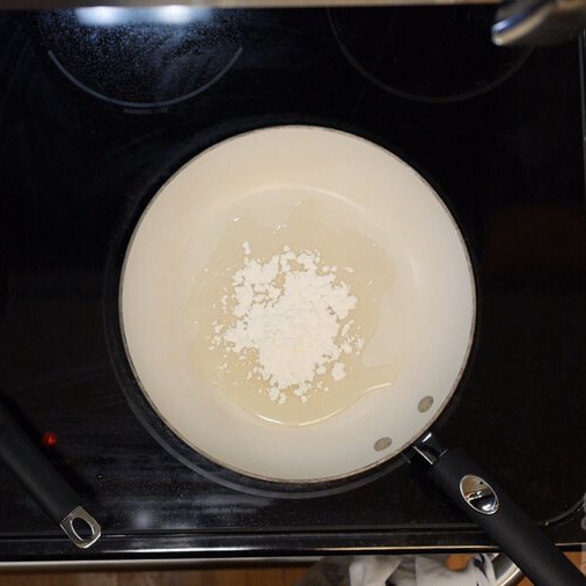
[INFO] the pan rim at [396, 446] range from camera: 79.1 cm
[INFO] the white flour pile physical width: 12.0 cm
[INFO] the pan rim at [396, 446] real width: 27.4 cm
